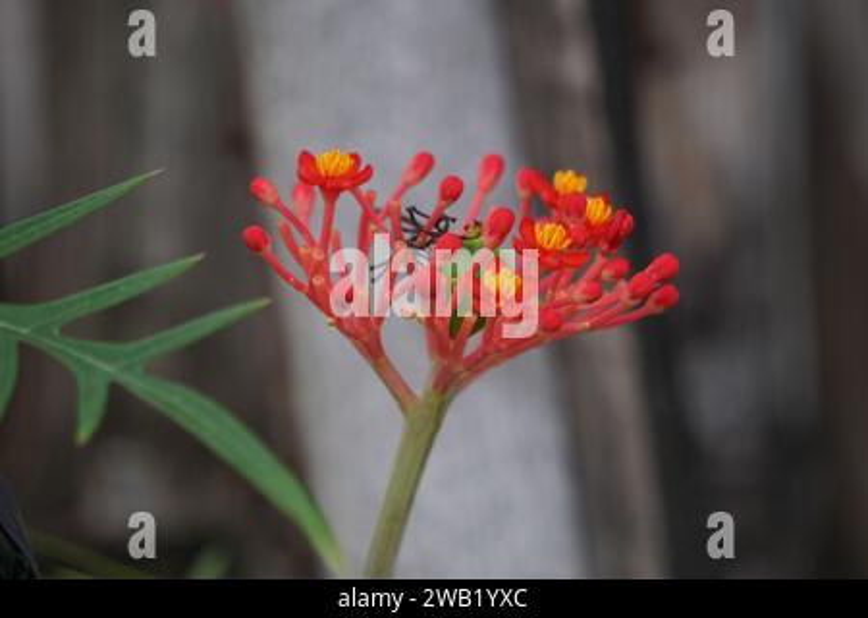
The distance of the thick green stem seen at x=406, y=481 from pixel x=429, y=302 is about 3.1 centimetres.
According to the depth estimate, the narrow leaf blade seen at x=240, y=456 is 34.3 centimetres from the camera.
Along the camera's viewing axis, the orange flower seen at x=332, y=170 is 31.0 centimetres out.
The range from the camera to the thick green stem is 32.1 centimetres.
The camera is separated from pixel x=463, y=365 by 31.4 centimetres.
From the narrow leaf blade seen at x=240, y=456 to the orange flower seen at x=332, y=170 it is 5.7 centimetres.
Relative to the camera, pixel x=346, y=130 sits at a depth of 45.7 centimetres.
